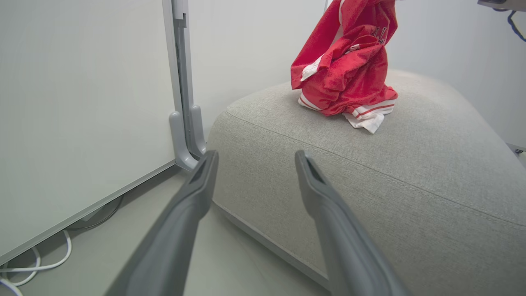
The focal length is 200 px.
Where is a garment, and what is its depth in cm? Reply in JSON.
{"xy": [338, 69], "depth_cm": 29.3}
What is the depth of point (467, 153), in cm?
27.4
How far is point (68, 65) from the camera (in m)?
0.362
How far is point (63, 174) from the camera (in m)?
0.412
